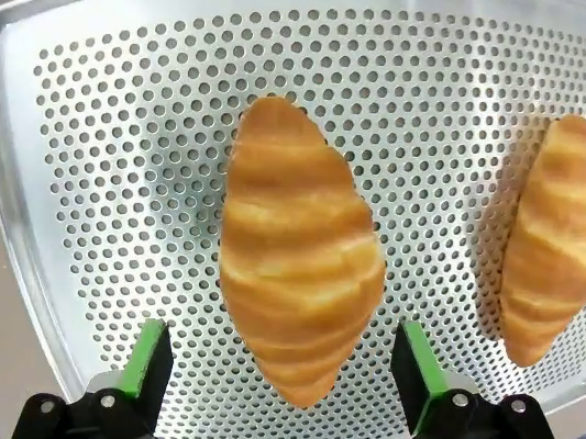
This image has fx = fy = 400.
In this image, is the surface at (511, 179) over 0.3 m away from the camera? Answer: no
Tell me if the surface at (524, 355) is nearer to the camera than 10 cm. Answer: no
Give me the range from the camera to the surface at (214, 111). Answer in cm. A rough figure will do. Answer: 16 cm
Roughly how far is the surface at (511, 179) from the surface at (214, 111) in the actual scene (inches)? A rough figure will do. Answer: 6 in
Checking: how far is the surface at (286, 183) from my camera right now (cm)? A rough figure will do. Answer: 14 cm
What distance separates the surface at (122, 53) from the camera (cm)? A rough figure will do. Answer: 15 cm
